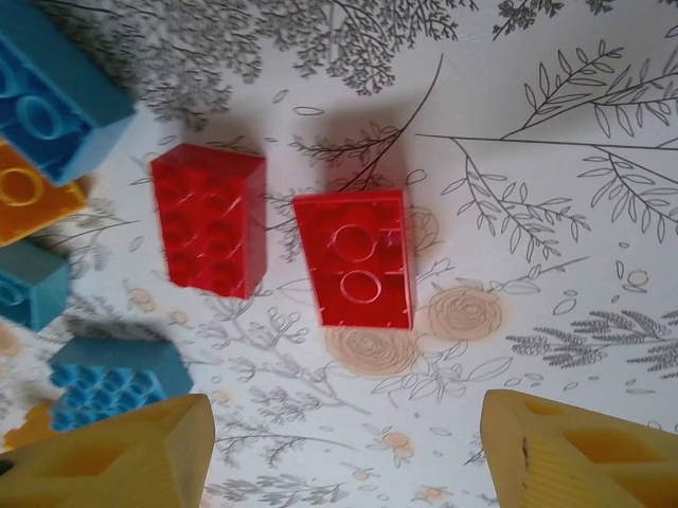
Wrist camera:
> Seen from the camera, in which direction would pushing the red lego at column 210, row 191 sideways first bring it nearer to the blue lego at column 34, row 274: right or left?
Left.
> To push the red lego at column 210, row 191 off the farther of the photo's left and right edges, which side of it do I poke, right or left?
Left.
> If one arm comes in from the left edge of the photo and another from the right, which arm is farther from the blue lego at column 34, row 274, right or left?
Right.
